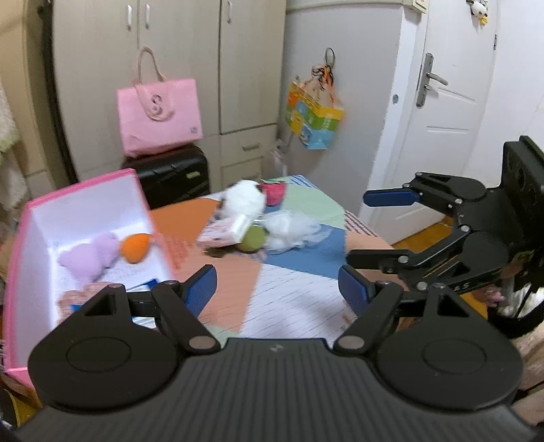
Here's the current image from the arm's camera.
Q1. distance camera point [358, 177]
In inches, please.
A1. approximately 38.3 inches

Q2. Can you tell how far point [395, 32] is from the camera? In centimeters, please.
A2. approximately 60.5 centimeters

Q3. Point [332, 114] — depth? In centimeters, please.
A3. approximately 91.0 centimeters

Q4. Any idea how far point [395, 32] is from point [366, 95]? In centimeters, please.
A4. approximately 27.0 centimeters

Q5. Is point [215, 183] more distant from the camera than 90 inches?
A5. no

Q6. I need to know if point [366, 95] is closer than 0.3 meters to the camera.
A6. no

